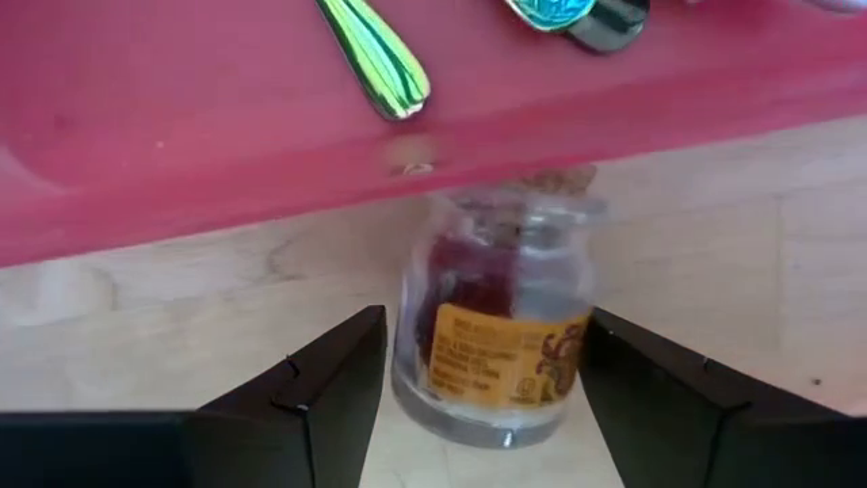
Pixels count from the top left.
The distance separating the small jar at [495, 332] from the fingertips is 2.6 centimeters.
